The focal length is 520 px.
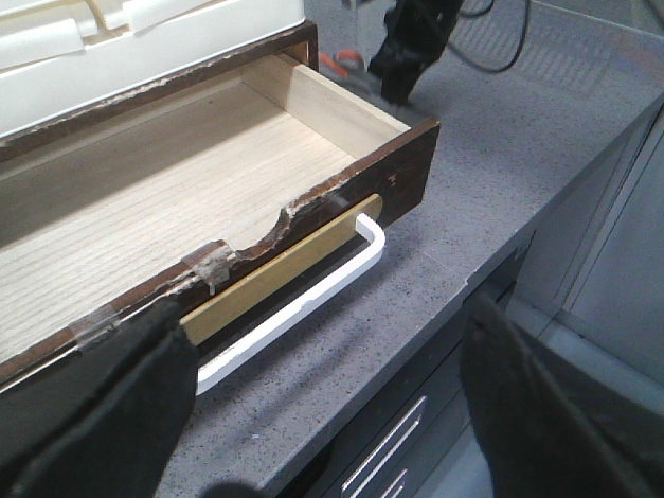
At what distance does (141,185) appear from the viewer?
0.40 m

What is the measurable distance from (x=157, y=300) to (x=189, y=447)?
183 millimetres

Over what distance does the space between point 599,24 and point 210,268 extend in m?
0.87

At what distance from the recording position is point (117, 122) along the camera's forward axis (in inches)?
17.08

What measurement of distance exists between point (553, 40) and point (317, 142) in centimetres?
57.5

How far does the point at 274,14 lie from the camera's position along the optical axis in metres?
0.39

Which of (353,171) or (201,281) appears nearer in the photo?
(201,281)

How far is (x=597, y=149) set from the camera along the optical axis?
24.58 inches

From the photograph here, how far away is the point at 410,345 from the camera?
46.2cm

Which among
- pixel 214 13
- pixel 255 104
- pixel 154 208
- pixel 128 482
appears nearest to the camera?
pixel 128 482

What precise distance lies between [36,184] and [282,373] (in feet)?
0.79

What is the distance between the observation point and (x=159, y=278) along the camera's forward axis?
0.26 m

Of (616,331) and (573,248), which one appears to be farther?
(616,331)

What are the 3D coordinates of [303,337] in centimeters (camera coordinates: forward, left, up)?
(45.5, 2.5, -7.6)

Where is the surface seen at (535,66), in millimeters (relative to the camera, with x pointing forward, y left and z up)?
(760, -300, 270)

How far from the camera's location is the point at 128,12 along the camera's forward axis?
0.31 meters

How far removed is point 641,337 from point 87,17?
1274 millimetres

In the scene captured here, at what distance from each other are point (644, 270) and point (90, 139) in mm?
1070

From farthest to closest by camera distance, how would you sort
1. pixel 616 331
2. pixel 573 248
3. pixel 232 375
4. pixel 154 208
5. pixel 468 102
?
pixel 616 331 → pixel 573 248 → pixel 468 102 → pixel 232 375 → pixel 154 208

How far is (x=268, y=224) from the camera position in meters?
0.38

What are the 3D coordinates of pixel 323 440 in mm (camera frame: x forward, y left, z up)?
(421, 7, -151)

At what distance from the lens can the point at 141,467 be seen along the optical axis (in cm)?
9.1

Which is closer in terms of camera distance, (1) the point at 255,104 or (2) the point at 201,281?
(2) the point at 201,281
